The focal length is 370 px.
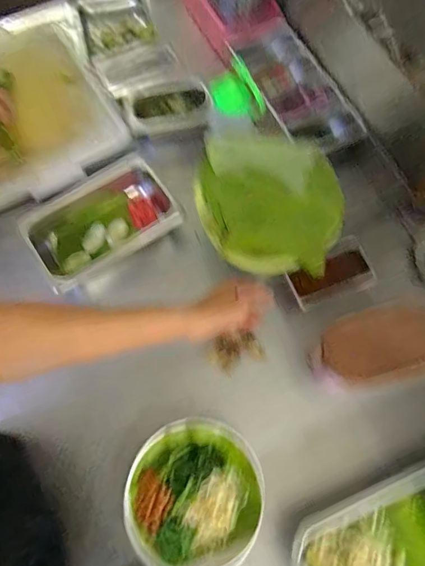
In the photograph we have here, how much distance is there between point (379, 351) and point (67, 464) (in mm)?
501

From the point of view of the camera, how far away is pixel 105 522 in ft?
1.841

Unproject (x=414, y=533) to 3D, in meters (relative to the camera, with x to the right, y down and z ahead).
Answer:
(0.283, 0.351, 0.521)

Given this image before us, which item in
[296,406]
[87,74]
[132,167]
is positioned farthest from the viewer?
[87,74]

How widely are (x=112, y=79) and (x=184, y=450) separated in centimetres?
74.0

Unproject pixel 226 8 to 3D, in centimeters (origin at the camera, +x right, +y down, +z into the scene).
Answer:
(2.7, -53.7, 72.7)

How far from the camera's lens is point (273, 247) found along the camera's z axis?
597mm

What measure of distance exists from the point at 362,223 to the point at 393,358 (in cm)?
31.5

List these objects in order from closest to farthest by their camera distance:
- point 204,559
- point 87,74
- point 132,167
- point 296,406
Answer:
point 204,559, point 296,406, point 132,167, point 87,74

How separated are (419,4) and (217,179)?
54.5 cm

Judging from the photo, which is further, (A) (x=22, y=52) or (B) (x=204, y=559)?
(A) (x=22, y=52)

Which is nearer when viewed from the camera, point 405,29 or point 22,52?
point 405,29

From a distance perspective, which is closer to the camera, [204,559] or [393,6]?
[204,559]

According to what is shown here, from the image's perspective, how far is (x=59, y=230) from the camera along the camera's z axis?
68.9 cm

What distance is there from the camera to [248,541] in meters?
0.519

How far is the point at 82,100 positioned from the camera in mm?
800

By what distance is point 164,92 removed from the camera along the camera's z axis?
2.488ft

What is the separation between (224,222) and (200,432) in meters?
0.323

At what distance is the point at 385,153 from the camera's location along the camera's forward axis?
69.2cm

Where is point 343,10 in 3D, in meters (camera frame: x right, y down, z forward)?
(0.297, -0.617, 0.843)

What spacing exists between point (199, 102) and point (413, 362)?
58.8cm

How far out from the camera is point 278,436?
2.002 feet

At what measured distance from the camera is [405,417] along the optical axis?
0.572m
